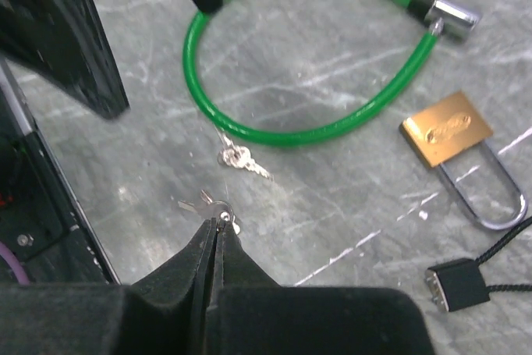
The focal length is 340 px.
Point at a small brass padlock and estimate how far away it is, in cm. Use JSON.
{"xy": [448, 128], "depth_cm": 27.5}
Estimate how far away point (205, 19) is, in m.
0.34
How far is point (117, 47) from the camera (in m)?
0.35
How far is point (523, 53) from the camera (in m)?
0.29
